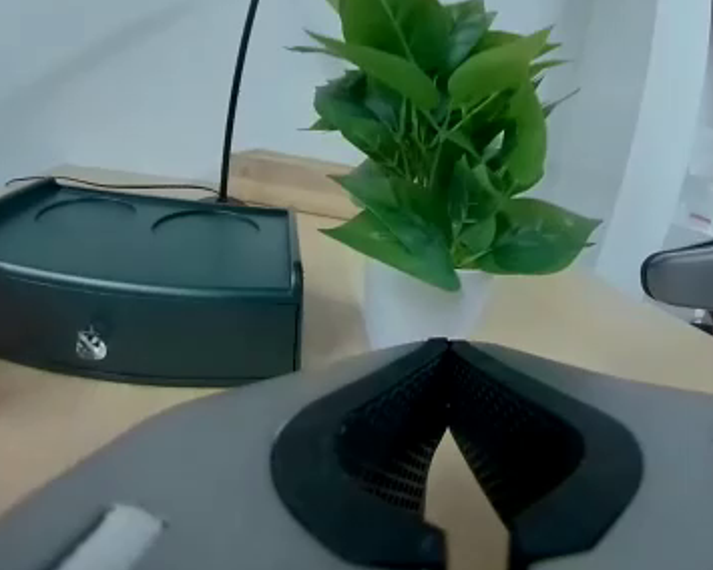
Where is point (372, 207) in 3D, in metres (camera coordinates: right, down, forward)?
(0.007, -0.037, 0.144)

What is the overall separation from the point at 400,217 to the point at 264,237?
127 mm

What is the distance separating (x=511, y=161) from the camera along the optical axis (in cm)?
14.2

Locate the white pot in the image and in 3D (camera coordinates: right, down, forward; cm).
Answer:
[408, 314], at (3.3, 1.9, 19.7)

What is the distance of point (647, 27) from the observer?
369mm

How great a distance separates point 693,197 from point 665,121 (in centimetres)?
60.7

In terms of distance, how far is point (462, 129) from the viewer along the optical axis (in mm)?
135

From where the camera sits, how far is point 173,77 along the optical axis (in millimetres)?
486

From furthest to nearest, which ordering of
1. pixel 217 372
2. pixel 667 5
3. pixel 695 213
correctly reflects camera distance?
pixel 695 213, pixel 667 5, pixel 217 372

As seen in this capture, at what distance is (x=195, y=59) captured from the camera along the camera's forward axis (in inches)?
18.74

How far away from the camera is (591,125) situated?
62.5cm

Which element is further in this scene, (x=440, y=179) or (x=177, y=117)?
(x=177, y=117)

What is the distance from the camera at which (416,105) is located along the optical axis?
13.8cm

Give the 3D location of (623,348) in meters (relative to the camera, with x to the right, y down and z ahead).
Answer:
(0.272, 0.086, 0.250)

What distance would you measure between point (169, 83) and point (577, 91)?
42.90 inches

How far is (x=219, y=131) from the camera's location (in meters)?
0.560

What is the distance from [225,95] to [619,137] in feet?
3.264

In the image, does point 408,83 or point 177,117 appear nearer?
point 408,83
